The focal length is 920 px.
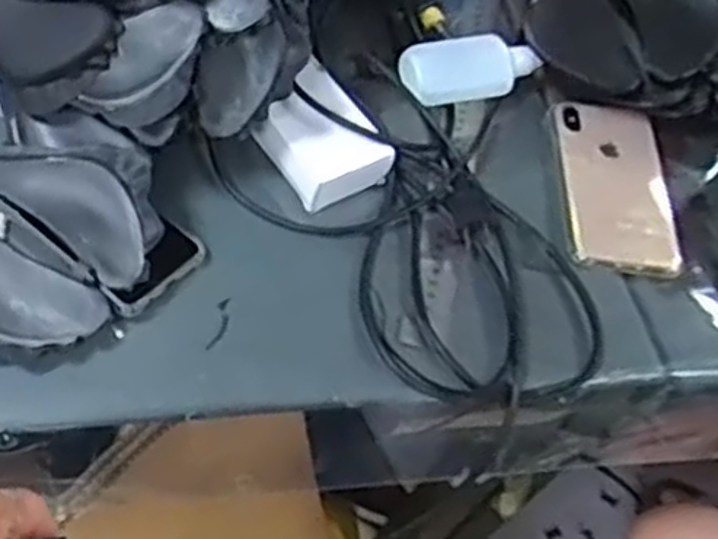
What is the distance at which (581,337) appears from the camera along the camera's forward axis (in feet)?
2.10

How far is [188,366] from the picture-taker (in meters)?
0.57

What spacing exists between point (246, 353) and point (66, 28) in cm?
23.9

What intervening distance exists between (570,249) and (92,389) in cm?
33.5

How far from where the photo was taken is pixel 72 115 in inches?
23.40

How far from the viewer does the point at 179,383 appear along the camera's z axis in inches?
22.05

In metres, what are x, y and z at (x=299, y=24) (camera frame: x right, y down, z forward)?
(-0.041, -0.159, 0.613)

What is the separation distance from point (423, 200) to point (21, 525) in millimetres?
482

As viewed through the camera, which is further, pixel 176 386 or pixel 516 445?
pixel 516 445

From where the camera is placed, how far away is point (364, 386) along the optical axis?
1.958 ft

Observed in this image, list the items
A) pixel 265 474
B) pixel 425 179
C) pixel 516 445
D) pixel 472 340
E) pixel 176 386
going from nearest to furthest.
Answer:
pixel 176 386 → pixel 472 340 → pixel 425 179 → pixel 516 445 → pixel 265 474

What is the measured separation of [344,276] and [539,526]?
81.8 cm

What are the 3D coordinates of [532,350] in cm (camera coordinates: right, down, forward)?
(10.1, 5.1, 63.0)

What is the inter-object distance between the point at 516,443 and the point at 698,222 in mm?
225

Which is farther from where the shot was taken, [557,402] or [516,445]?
[516,445]

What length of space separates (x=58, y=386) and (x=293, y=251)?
18.7cm

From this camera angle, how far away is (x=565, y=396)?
0.63 metres

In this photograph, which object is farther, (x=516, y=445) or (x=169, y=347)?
(x=516, y=445)

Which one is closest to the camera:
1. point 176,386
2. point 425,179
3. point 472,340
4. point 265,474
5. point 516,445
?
point 176,386

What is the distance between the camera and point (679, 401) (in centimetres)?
68.2

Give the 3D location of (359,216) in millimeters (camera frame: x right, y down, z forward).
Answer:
(-4, -37, 666)

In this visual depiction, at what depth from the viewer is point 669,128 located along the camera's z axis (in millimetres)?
765

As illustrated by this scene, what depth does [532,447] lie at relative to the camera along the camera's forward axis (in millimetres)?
833
